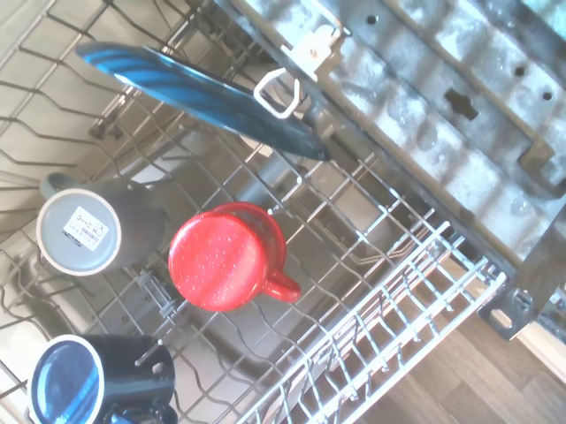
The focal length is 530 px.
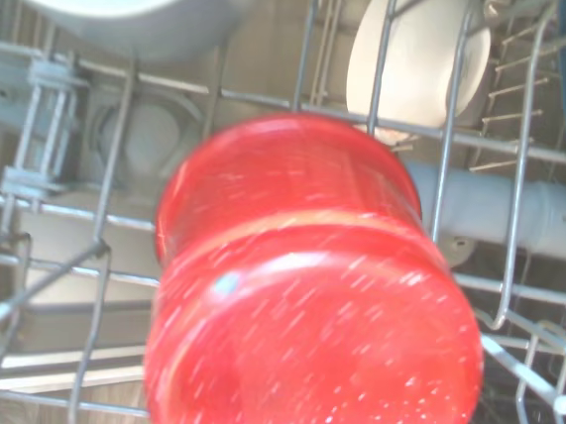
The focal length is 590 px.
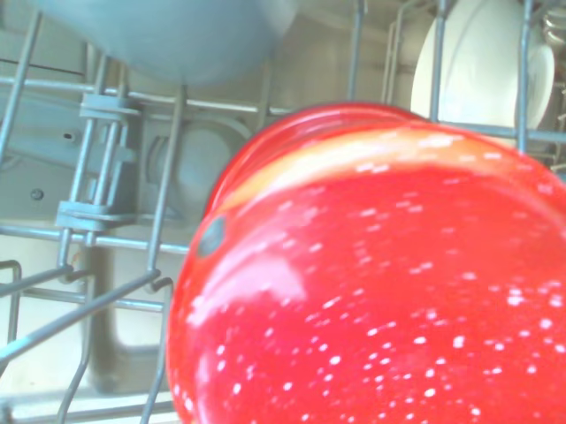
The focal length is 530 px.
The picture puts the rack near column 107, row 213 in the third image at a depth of 191 mm.
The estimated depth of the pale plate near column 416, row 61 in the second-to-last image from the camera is 467 mm.
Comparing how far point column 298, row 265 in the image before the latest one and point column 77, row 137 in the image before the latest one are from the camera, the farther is point column 77, row 137 in the image before the latest one.
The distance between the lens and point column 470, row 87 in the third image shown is 419 mm.
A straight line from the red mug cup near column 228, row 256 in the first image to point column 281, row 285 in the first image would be 51 mm long.
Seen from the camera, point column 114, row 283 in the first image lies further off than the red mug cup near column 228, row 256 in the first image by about 155 mm.
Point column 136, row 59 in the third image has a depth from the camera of 159 mm.
